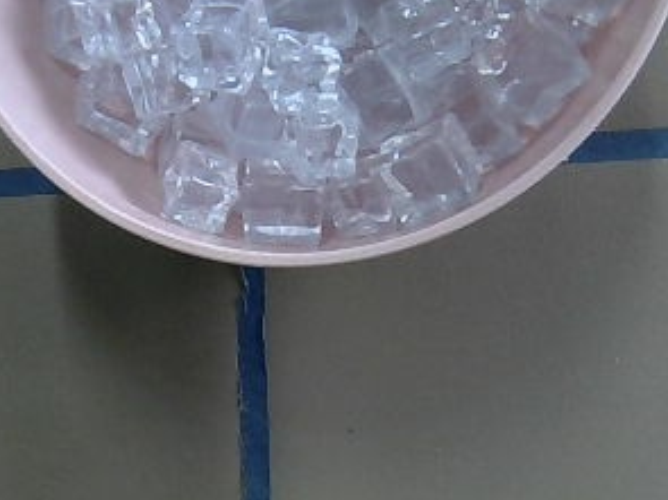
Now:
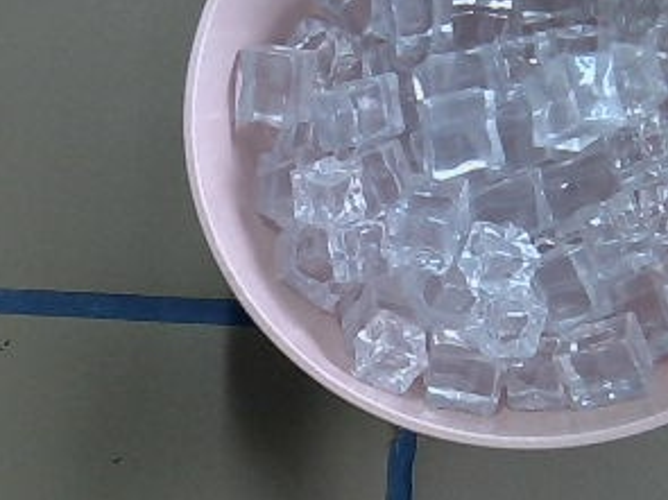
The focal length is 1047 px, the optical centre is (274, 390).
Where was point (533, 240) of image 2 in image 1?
[338, 45]
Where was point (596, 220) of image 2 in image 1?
[402, 13]
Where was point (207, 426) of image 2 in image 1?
[42, 304]
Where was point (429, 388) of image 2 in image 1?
[248, 225]
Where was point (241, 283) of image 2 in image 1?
[13, 119]
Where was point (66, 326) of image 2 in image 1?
out of view
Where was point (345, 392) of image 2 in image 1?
[140, 227]
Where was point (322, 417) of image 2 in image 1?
[163, 281]
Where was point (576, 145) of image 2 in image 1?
out of view
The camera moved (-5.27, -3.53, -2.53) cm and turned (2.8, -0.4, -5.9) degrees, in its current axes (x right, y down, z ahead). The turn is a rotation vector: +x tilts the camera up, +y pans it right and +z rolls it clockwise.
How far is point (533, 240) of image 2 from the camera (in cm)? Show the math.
In image 1: (338, 45)
Lens distortion: small
Without the rotation = (338, 45) rotated by (-2.8, 0.4, 5.9) degrees = (376, 109)
Parallax in x = 376 - 533 = -157 px
Pixels from centre = 376 - 274 = 102 px
Depth = (focal length * move right - pixels from centre * move ahead) / parallax = (1047 * (-5.27) - 102 * (-2.53)) / (-157) = (-5517.69 - (-258.06)) / (-157) = -5259.63 / (-157) = 33.5 cm
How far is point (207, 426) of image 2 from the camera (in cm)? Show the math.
In image 1: (42, 304)
Lens distortion: small
Without the rotation = (42, 304) rotated by (-2.8, 0.4, 5.9) degrees = (58, 332)
Parallax in x = 58 - 207 = -149 px
Pixels from centre = 58 - 274 = -216 px
Depth = (focal length * move right - pixels from centre * move ahead) / parallax = (1047 * (-5.27) - (-216) * (-2.53)) / (-149) = (-5517.69 - 546.48) / (-149) = -6064.17 / (-149) = 40.7 cm
